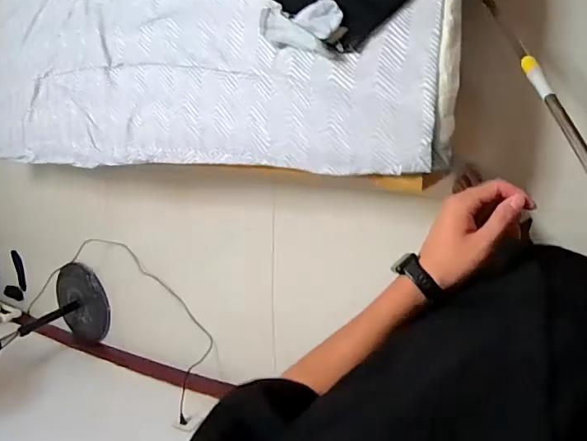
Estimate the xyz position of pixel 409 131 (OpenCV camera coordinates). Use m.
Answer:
(0.222, -0.174, 0.958)

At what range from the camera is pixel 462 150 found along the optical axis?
1.658 m

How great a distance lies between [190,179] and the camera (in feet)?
5.708

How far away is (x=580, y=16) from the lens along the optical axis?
1.150m

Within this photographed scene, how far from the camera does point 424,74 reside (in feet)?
3.055

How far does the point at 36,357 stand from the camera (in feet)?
6.037

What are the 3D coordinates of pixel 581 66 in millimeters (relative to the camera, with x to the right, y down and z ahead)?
(793, -457, 1222)

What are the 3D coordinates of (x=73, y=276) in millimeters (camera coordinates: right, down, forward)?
(-1008, 231, 2099)

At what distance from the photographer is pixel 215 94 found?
1.133 metres

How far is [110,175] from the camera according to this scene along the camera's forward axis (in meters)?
1.913

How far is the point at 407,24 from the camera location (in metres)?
0.929

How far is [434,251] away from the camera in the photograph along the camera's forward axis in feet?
1.571
